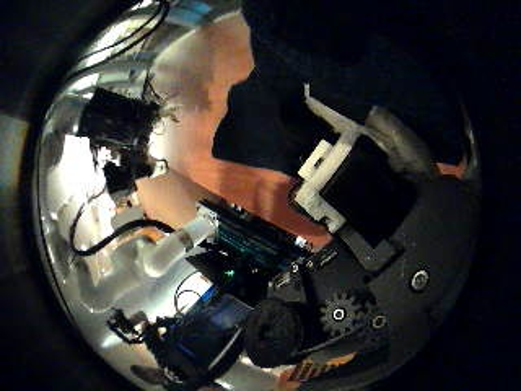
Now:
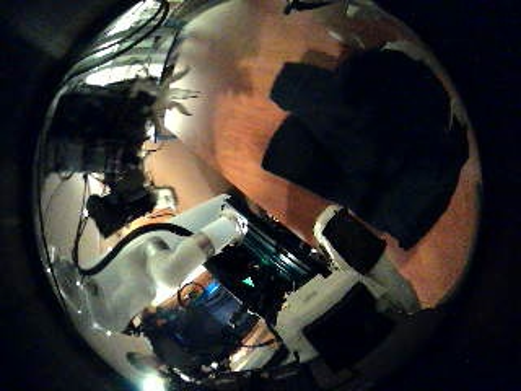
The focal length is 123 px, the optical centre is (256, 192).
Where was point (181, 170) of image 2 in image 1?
[171, 198]
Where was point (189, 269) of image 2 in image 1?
[172, 257]
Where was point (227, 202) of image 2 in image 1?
[200, 204]
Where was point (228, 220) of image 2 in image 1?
[203, 218]
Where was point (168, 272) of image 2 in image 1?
[153, 260]
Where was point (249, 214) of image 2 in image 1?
[220, 210]
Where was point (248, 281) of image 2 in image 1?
[230, 272]
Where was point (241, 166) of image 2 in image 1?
[200, 169]
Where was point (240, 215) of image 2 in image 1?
[210, 211]
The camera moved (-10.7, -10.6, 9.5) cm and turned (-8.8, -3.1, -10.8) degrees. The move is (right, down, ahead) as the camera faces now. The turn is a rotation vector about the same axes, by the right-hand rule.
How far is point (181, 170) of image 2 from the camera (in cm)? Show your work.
In image 1: (171, 198)
Lens distortion: too large to triangulate
Depth: about 222.0 cm
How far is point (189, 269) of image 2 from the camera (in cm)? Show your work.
In image 1: (172, 257)
Lens distortion: too large to triangulate
Depth: about 28.3 cm
